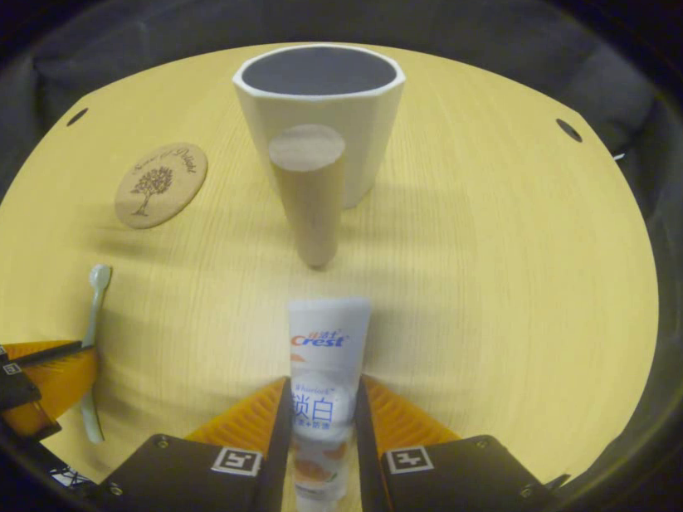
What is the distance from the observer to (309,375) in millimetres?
114

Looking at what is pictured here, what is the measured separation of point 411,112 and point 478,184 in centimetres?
10.3

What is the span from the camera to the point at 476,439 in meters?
0.064

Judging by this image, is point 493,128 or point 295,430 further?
point 493,128

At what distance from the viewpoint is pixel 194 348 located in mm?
137

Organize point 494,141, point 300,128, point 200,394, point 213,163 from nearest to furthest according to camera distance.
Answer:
point 300,128
point 200,394
point 213,163
point 494,141

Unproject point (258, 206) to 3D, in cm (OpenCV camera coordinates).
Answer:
(-5.6, -3.9, 17.2)

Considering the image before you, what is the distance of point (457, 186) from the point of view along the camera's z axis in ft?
0.614

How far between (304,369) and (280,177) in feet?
0.319

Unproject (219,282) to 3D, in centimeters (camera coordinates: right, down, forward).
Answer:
(-7.5, 1.8, 15.2)

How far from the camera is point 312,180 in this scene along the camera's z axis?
70 millimetres

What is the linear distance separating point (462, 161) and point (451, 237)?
0.280 feet

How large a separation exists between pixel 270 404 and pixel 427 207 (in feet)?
0.548

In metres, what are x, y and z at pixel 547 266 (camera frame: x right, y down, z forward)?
(0.166, 0.007, 0.168)

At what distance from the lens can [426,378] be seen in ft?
0.457

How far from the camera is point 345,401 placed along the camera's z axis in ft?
0.363

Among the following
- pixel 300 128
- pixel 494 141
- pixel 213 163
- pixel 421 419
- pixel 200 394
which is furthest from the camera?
pixel 494 141

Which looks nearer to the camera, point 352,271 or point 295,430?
point 295,430

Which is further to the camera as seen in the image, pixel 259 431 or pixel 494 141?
pixel 494 141

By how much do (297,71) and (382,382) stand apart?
211 mm

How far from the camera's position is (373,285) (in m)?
0.158

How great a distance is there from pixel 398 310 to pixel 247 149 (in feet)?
0.574

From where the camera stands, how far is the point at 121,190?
0.548ft
